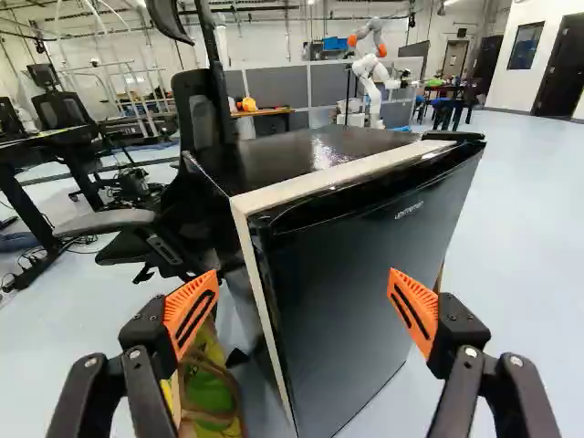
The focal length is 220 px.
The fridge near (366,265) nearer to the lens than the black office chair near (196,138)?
Yes
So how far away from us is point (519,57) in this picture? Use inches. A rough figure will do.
From where the picture was taken, point (519,57) is about 196 inches away.
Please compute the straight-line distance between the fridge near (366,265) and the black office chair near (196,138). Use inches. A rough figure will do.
The direct distance between the fridge near (366,265) and the black office chair near (196,138) works out to 23 inches.
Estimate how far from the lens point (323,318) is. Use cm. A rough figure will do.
The z-distance from the camera to point (323,318) is 31 centimeters.
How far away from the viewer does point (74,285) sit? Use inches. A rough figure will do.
In camera coordinates, point (74,285) has a depth of 49 inches.
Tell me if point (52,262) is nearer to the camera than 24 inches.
No
